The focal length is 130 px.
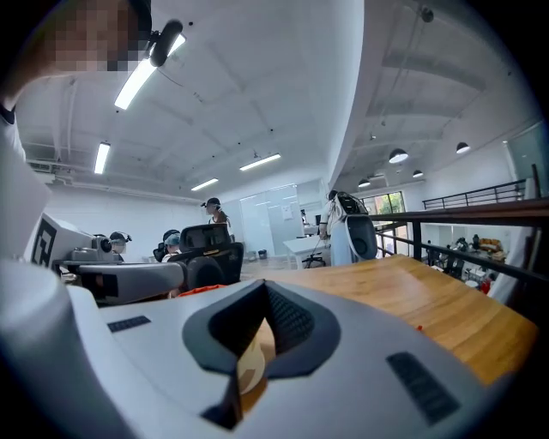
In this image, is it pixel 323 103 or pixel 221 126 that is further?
pixel 221 126

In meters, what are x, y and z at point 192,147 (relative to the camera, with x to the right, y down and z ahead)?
(-2.197, -2.105, 3.233)

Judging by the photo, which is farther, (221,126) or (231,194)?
(231,194)

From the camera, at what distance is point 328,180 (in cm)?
372.5

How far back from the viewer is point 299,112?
8.661 ft

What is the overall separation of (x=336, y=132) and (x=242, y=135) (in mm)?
2537

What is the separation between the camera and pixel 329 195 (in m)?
1.466

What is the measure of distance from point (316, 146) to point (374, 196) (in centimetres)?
392.8

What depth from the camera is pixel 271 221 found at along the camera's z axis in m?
4.525

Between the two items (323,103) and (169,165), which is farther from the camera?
(169,165)

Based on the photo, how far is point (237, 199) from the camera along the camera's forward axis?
16.376 feet

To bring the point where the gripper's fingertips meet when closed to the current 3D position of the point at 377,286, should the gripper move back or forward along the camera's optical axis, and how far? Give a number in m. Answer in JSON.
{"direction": "forward", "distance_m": 0.296}

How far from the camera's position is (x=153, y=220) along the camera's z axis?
360.1 centimetres

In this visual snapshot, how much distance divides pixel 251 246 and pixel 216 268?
4068mm

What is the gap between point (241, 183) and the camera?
490.1 cm

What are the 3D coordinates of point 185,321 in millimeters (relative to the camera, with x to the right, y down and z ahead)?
(-44, 56, 52)

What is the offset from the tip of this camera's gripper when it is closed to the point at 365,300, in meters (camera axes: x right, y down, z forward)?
(0.360, 0.242, 0.247)

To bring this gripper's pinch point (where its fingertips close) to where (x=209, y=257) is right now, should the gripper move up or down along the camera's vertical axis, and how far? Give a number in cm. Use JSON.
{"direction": "down", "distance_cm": 19.4}

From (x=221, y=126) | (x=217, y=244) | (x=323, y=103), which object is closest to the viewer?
(x=217, y=244)

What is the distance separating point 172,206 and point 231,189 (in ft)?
7.859

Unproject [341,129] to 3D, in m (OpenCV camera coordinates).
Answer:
(1.058, -1.261, 1.486)

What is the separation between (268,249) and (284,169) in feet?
9.364

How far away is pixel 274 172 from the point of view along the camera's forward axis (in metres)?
4.424

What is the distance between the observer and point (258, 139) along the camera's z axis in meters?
3.514

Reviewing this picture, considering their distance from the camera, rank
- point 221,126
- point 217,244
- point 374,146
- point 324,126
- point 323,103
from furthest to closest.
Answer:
point 374,146
point 221,126
point 324,126
point 323,103
point 217,244

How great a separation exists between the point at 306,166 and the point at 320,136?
43.78 inches

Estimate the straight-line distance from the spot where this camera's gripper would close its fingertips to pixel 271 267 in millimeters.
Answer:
3581
